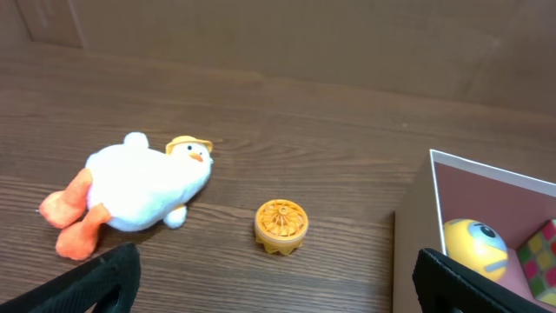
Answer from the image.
the yellow-and-blue ball located at 475,246 offset from gripper (L/R) = right: 167 mm
L/R offset from the gripper to the white plush duck located at 135,183 = left: 119 mm
fingertips → the round yellow lattice toy located at 281,218 = 179 mm
the yellow-and-blue ball located at 475,246 forward distance from tips along the approach axis = 108 mm
fingertip plane to the white plush duck located at 135,183 = 131 mm
